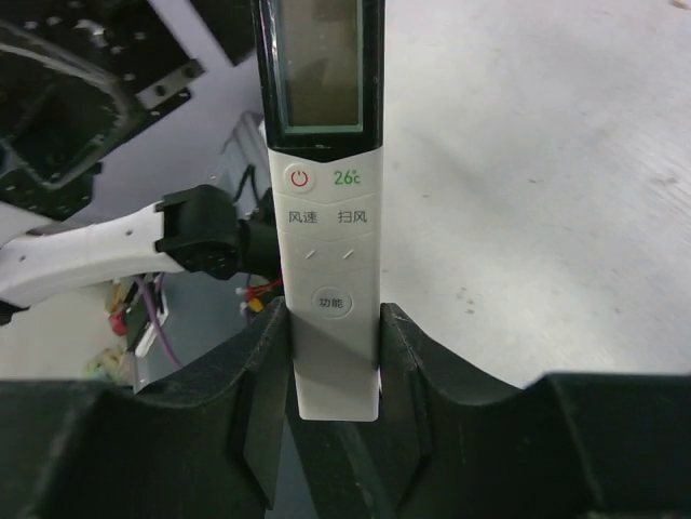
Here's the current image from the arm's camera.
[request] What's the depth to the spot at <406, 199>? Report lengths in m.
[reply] roughly 0.403 metres
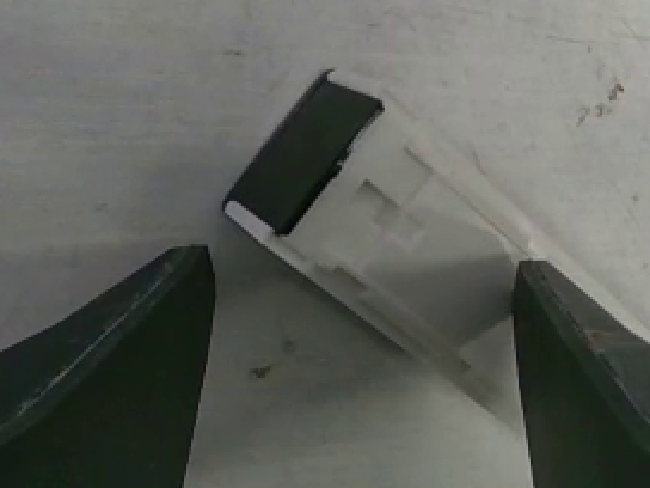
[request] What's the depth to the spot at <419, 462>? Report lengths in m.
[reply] roughly 0.183 metres
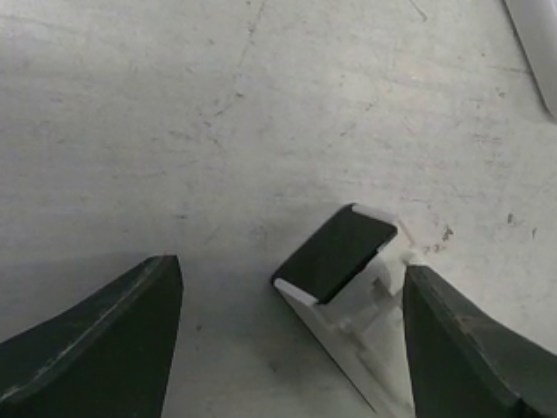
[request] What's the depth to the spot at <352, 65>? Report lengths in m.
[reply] roughly 0.166 metres
